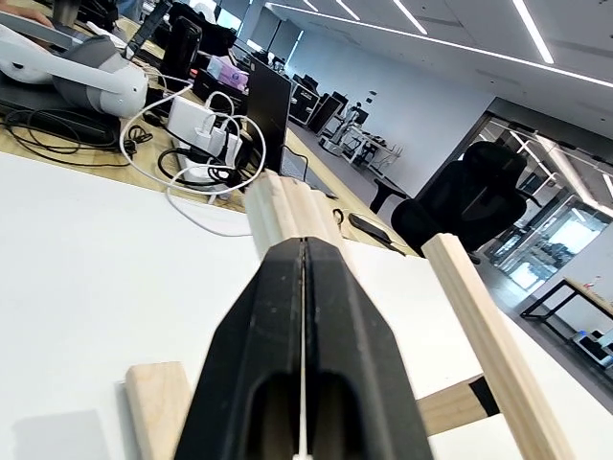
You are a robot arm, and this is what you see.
Operator: From the camera's point of view, is pixel [429, 223] or pixel [73, 174] farther away? Answer in a sentence.
Robot: Between pixel [73, 174] and pixel [429, 223], the more distant from the lens is pixel [429, 223].
Operator: Do you think pixel [106, 79] or pixel [469, 160] is closer to the camera? Answer in a sentence.
Robot: From the camera's viewpoint, the closer of pixel [106, 79] and pixel [469, 160] is pixel [106, 79].
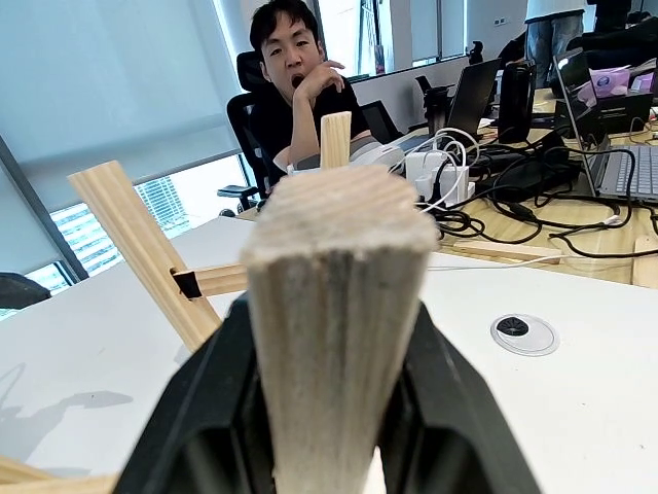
Operator: From the camera's point of view, is pixel [657, 341] or pixel [344, 442] farther away? Answer in a sentence.
Robot: Between pixel [344, 442] and pixel [657, 341], the more distant from the lens is pixel [657, 341].
Operator: Do you think pixel [555, 267] or pixel [627, 107] is closer to the camera? Answer in a sentence.
Robot: From the camera's viewpoint, the closer of pixel [555, 267] and pixel [627, 107] is pixel [555, 267].
